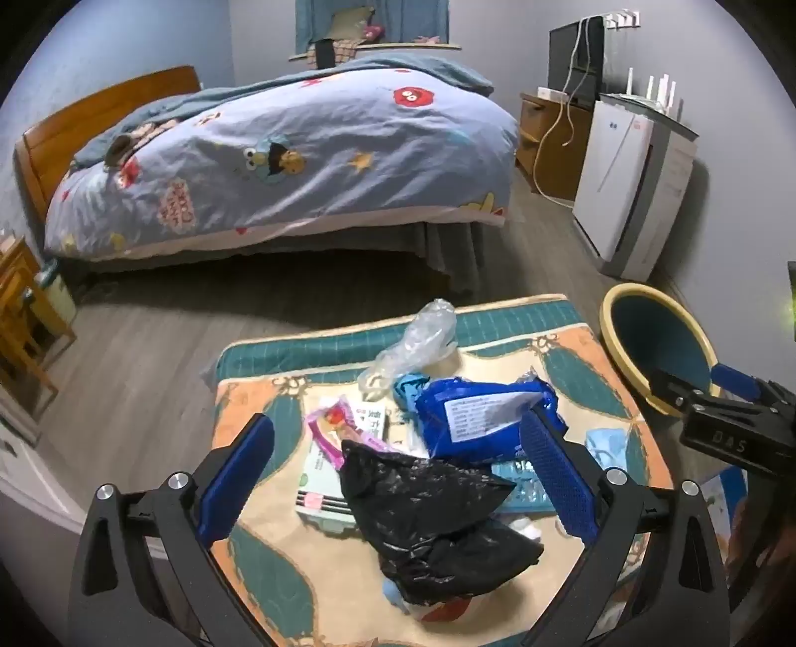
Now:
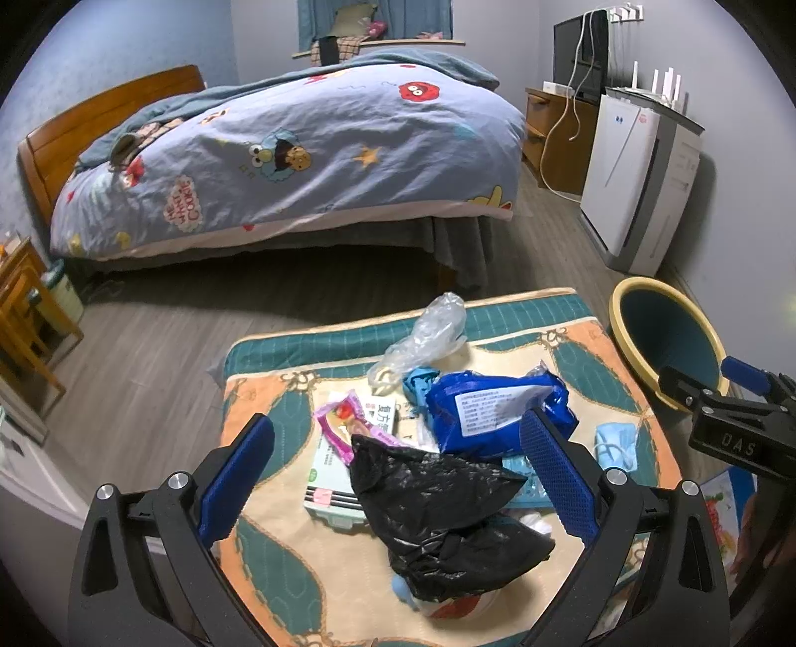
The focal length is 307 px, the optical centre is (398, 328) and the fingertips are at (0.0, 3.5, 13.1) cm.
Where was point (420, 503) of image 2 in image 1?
[409, 509]
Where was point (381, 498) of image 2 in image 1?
[371, 503]
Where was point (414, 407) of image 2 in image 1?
[404, 413]
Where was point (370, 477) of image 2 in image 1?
[361, 482]
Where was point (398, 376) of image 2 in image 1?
[388, 381]
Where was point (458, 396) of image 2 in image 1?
[448, 402]
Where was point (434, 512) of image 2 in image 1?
[423, 518]
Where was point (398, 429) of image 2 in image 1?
[388, 435]
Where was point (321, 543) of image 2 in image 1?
[313, 547]
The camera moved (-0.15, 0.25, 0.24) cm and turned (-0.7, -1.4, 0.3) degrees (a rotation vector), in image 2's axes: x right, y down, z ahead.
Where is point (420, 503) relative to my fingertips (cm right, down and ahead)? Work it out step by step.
In image 1: (409, 509)
Lens distortion: too large to triangulate
Depth by eye ≈ 16.8 cm
Right of the camera ≈ 1.3 cm
Down from the camera ≈ 10.9 cm
From the fingertips = (right, down, depth) − fingertips = (1.3, 10.9, 16.8) − (0.0, 3.5, 13.1) = (1.3, 7.4, 3.7) cm
Between the fingers? no
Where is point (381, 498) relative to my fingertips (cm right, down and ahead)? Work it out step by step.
In image 1: (371, 503)
Lens distortion: too large to triangulate
Depth by eye ≈ 17.3 cm
Right of the camera ≈ -1.0 cm
Down from the camera ≈ 10.7 cm
From the fingertips = (right, down, depth) − fingertips = (-1.0, 10.7, 17.3) − (0.0, 3.5, 13.1) = (-1.0, 7.2, 4.2) cm
Between the fingers? no
